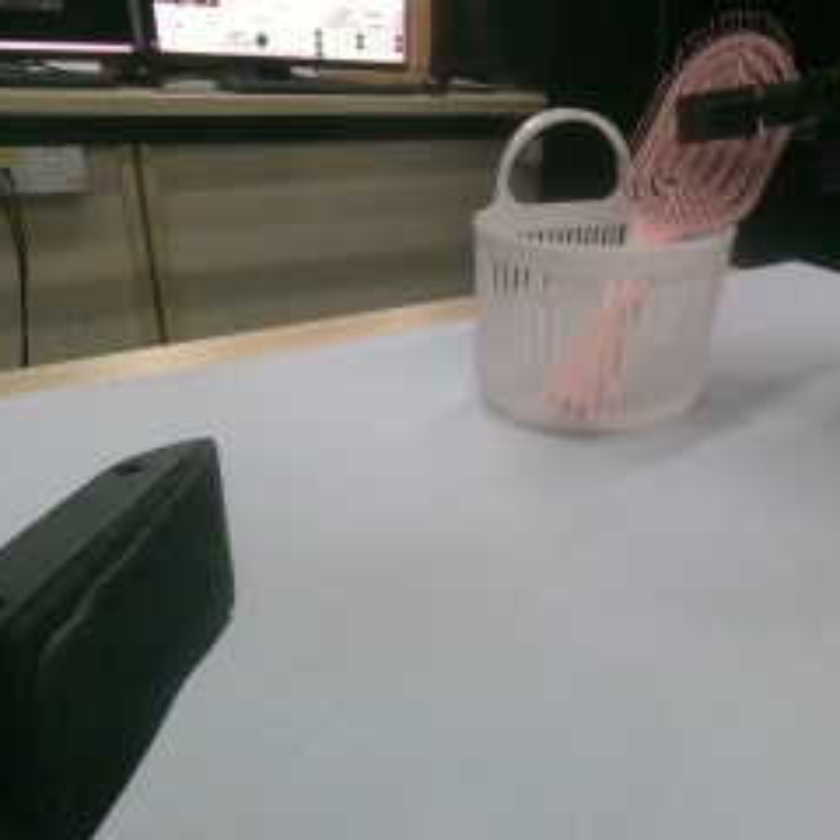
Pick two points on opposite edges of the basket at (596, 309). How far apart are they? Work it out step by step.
True span ≈ 11.7 cm
Edge pixels: (478, 251), (715, 300)
Span in the image = √((715 - 478)² + (300 - 251)²) = 242 px
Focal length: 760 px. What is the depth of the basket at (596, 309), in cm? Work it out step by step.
Depth = focal length × true span / span in the image = 760 × 11.7 / 242 = 36.7 cm
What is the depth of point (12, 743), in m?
0.058
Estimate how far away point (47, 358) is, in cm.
135.4
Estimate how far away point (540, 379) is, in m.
0.359
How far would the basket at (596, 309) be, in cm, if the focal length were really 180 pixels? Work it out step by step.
Depth = focal length × true span / span in the image = 180 × 11.7 / 242 = 8.7 cm
